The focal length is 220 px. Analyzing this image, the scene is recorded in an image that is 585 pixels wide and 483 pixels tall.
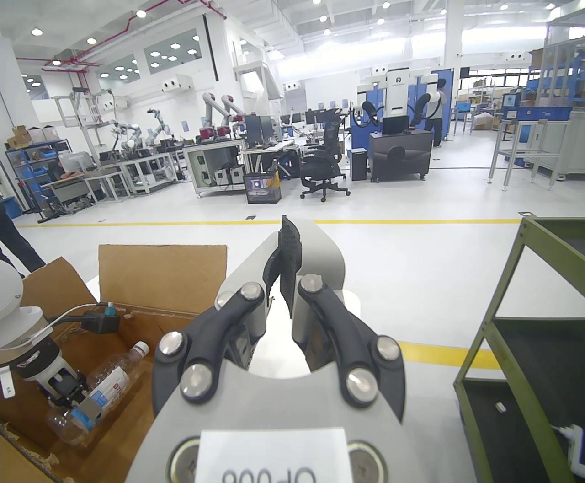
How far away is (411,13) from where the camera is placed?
497.5 centimetres

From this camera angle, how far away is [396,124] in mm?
2974

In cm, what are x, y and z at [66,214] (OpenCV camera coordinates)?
(-414.2, -34.6, 389.2)

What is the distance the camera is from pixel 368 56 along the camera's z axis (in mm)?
5708

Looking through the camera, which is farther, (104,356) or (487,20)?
(487,20)

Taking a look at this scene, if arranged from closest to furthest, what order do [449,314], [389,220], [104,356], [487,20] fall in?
1. [104,356]
2. [449,314]
3. [389,220]
4. [487,20]

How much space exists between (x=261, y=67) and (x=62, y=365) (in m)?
6.572

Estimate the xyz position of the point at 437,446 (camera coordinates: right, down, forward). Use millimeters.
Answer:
(531, 752, 690)

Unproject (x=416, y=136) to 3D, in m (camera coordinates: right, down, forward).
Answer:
(1.752, -1.308, 2.877)

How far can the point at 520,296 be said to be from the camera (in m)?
1.168

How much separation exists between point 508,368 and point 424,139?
3.151 m

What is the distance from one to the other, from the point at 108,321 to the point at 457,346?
135.0 centimetres

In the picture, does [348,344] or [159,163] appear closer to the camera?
[348,344]

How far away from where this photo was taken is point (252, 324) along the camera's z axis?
8.3cm

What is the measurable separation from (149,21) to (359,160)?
5708 mm

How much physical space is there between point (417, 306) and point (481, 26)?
767.0 cm

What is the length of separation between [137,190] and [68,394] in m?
5.123

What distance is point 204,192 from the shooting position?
3.960 meters

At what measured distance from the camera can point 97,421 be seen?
0.287 metres

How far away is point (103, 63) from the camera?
547.7 cm

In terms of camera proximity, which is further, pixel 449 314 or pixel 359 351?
pixel 449 314

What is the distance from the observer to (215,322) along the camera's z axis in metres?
0.072

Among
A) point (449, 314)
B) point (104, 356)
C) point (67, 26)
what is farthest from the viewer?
point (67, 26)
